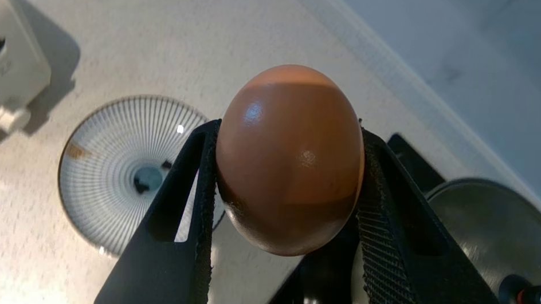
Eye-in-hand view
Determine the distance from pixel (x=267, y=214) to pixel (x=90, y=84). In m, please.
Answer:
Approximately 0.394 m
Determine the distance from pixel (x=447, y=45) to pixel (x=212, y=78). In m, please.
Answer:
Approximately 0.322 m
Determine the distance from pixel (x=59, y=231) to pixel (x=119, y=59). In m, please.
Answer:
Approximately 0.214 m
How far into the scene is pixel (x=90, y=84), counting from the camera (m)?
Answer:
Approximately 0.424 m
Along the viewing direction, how far away is pixel (x=59, y=231) (m)?
Answer:
Approximately 0.367 m
Distance from camera: which is greater, pixel (x=119, y=59) or pixel (x=447, y=45)?
Answer:
Pixel (x=447, y=45)
Hey, which is nearer the camera, pixel (x=212, y=78) or pixel (x=267, y=214)?
Answer:
Pixel (x=267, y=214)
Checking: how far is pixel (x=300, y=214) from my camera right now (m)?
Answer:
Approximately 0.105 m
